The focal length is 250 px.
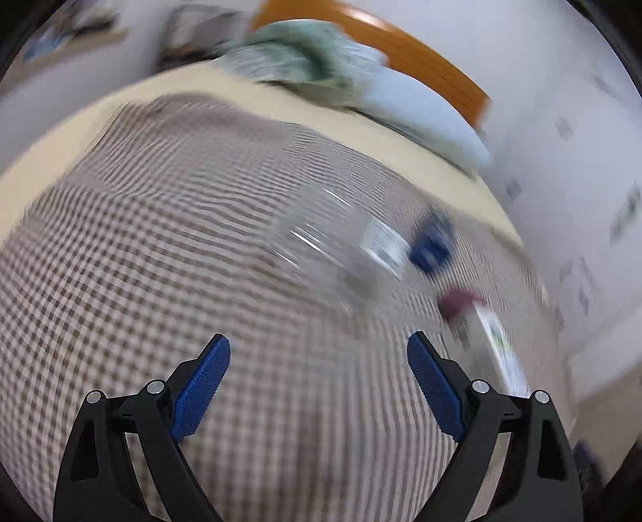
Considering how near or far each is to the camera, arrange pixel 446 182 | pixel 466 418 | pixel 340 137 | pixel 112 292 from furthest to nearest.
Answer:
pixel 446 182 > pixel 340 137 > pixel 112 292 > pixel 466 418

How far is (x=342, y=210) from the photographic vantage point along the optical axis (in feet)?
1.223

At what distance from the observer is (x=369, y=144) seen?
66.0 centimetres

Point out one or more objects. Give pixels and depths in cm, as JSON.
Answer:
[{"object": "blurry cup", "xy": [321, 245], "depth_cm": 30.2}]

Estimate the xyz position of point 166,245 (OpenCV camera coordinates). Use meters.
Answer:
(-0.149, -0.024, 0.210)

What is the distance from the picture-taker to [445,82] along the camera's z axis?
3.841 feet

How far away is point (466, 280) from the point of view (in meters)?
0.442

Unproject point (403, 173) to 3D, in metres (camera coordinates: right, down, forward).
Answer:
(0.240, -0.273, 0.629)

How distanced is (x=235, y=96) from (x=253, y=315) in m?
0.613

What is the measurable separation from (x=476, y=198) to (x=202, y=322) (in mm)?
1156

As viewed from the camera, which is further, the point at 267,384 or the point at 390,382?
the point at 390,382

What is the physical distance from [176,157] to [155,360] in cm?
27.1

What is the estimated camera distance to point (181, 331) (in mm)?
174

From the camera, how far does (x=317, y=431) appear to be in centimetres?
17.0

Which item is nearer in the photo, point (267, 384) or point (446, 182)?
point (267, 384)

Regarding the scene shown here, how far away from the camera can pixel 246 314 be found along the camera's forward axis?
0.685ft

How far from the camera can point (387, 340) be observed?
0.258 meters

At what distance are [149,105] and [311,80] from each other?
1.927 feet
